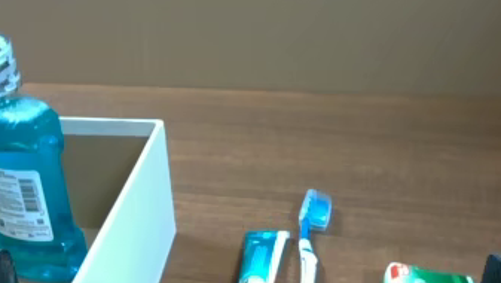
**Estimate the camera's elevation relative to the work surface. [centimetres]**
It's 26.4 cm up.

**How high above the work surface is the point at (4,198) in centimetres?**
Its height is 7.5 cm.

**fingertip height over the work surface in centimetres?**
The drop is 19.2 cm.

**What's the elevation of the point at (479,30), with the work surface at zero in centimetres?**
Its height is 8.8 cm.

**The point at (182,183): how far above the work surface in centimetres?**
Its height is 0.0 cm.

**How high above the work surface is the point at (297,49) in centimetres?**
It's 5.8 cm up.

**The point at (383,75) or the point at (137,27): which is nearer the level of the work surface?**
The point at (383,75) is lower.

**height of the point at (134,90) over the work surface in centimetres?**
Its height is 0.0 cm.

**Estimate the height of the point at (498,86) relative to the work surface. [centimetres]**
It's 1.5 cm up.

